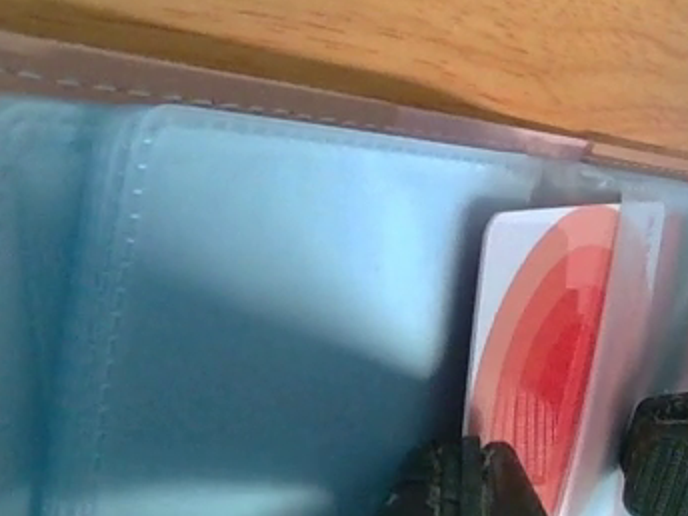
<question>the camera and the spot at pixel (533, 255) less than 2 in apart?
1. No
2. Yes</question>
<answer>1</answer>
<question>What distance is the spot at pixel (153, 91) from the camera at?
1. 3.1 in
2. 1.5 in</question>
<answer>1</answer>
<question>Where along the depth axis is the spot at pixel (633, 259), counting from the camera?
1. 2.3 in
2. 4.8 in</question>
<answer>2</answer>
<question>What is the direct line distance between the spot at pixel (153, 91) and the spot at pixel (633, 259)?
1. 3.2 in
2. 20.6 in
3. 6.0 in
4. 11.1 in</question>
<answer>1</answer>
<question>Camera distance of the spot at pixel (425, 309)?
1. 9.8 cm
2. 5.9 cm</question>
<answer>1</answer>
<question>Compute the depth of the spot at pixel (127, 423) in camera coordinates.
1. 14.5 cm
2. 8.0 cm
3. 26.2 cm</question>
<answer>2</answer>
